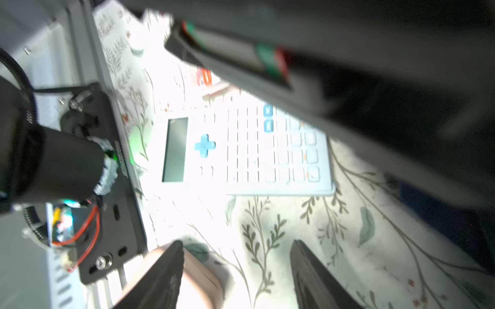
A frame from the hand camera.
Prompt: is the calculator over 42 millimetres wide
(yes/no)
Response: Yes

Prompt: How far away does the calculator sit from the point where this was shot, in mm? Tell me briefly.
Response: Approximately 156 millimetres.

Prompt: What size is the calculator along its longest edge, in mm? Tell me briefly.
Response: 176 millimetres, roughly.

